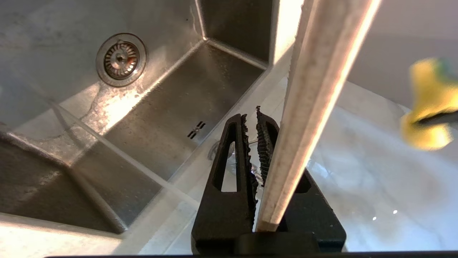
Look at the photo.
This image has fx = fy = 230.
How wide do my fingers need to spread to hold the drain strainer at (121, 55) in centimetres?
10.8
